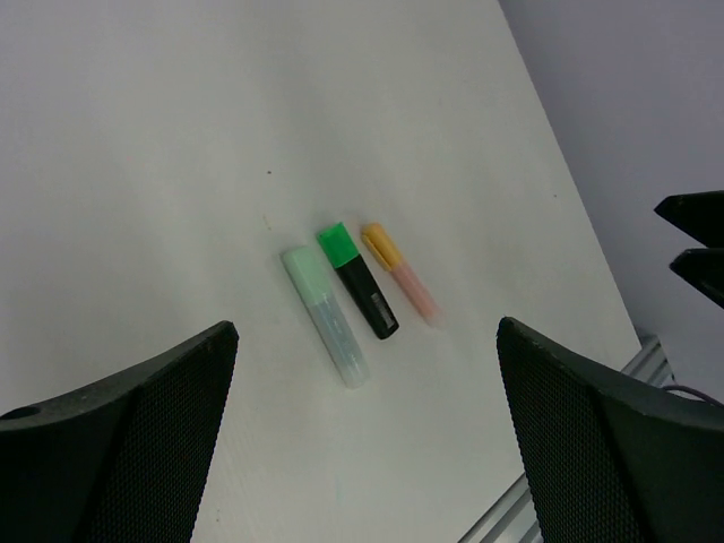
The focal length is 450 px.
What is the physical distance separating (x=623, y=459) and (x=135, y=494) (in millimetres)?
91

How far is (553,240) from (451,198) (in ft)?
0.692

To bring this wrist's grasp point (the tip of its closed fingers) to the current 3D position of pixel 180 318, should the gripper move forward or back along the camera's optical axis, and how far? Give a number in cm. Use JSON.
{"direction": "forward", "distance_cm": 14.0}

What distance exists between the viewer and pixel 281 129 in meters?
0.385

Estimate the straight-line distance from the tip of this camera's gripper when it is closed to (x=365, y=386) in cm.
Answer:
22.5

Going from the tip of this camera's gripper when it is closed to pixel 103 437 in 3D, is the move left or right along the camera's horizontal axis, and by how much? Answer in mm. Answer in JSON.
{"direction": "left", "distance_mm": 44}

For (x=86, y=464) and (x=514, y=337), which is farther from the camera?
(x=514, y=337)

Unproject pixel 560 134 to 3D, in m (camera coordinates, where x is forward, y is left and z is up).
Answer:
(0.792, -0.345, 0.251)

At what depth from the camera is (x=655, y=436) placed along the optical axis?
68mm

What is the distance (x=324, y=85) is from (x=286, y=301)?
0.744 ft

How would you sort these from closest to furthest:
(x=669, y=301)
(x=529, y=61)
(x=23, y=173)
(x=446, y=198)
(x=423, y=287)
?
(x=23, y=173) < (x=423, y=287) < (x=446, y=198) < (x=669, y=301) < (x=529, y=61)

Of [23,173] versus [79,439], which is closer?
[79,439]

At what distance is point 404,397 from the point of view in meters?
0.383

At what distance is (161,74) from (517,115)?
521 mm

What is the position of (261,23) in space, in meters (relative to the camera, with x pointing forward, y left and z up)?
(0.408, 0.099, 0.233)

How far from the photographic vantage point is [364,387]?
0.361 meters

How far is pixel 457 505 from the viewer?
0.383m

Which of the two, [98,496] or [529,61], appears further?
[529,61]

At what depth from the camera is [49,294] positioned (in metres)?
0.249

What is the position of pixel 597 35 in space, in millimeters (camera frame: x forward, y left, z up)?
(717, -375, 390)

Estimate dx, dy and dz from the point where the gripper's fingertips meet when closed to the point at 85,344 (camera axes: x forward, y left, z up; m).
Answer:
(0.103, 0.161, -0.022)

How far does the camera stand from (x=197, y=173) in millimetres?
325

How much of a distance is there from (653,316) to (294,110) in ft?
2.260

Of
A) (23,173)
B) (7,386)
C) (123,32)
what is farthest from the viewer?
(123,32)

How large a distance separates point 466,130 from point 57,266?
18.75 inches

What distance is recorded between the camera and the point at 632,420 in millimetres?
75

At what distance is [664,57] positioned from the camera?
660mm
